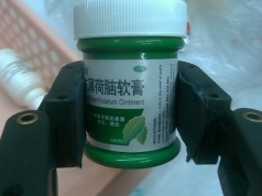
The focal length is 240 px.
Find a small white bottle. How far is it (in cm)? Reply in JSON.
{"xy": [14, 76], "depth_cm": 20.3}
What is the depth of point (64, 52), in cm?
15.6
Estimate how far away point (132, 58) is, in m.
0.074
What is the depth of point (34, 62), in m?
0.209
